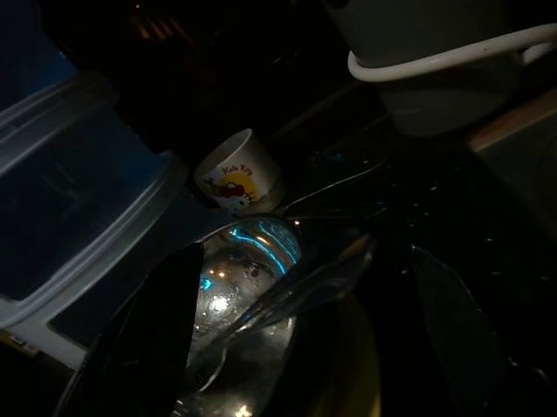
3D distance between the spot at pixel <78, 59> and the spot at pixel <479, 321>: 47 centimeters
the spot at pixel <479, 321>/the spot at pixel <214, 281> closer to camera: the spot at pixel <479, 321>
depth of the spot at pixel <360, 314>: 18 centimeters
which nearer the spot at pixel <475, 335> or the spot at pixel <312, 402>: the spot at pixel <475, 335>
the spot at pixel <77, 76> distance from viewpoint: 30 centimeters
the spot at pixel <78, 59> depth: 40 centimeters
